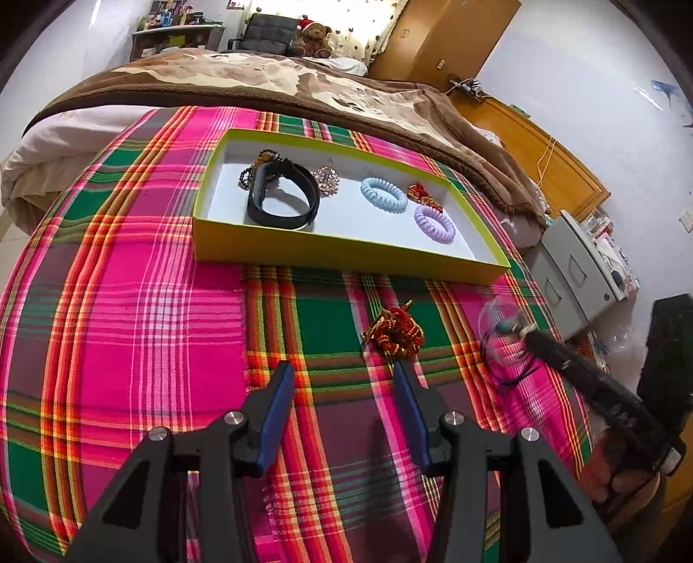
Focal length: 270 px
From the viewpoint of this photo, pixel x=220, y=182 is 19 cm away.
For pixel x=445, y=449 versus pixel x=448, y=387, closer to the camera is pixel x=445, y=449.
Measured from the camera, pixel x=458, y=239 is 28 cm away.
